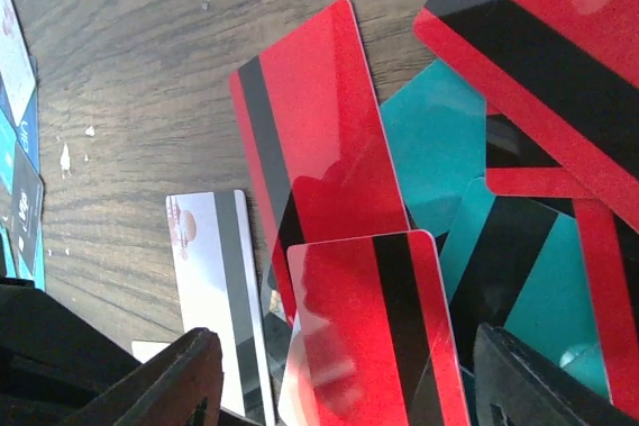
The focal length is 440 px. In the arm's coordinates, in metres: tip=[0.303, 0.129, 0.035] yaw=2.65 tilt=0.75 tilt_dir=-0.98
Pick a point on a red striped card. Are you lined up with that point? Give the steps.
Red striped card: pixel (371, 363)
Going straight down, the gripper lands at: (383, 333)
Error right in the picture ≈ -0.003 m
Error up in the picture ≈ -0.009 m
Picture right, in the arm's axes = (cos(yaw), sin(yaw)) = (cos(2.65), sin(2.65)) = (-0.882, 0.472)
Picture up, in the arm's axes = (-sin(yaw), cos(yaw)) = (-0.472, -0.882)
Move = error right * picture right + error up * picture up = -0.003 * (-0.882, 0.472) + (-0.009) * (-0.472, -0.882) = (0.007, 0.007) m
Target = tip + move = (0.303, 0.129) + (0.007, 0.007) = (0.310, 0.136) m
Length of the move = sqrt(0.007^2 + 0.007^2) = 0.010 m
Lined up (within 0.02 m)? 0.010 < 0.02, so yes
